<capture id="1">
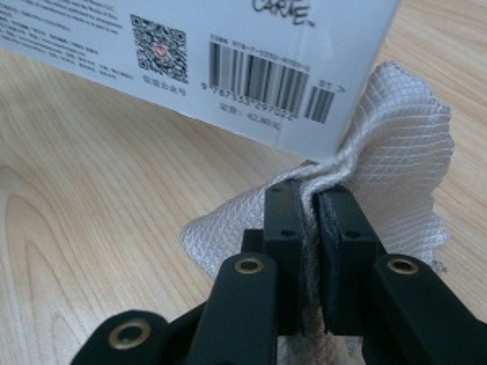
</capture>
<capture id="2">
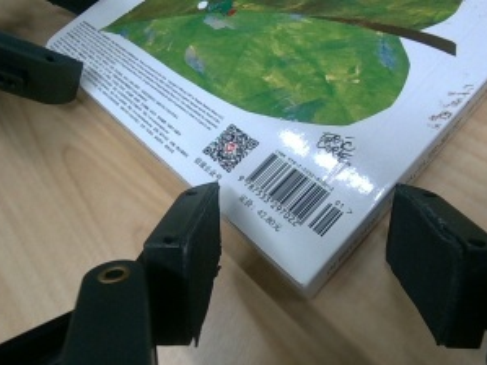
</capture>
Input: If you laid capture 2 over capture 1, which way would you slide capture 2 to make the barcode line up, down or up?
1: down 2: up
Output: 2: up
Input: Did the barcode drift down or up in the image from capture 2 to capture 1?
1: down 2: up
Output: 2: up
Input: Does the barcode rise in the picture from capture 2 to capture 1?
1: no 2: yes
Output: 2: yes
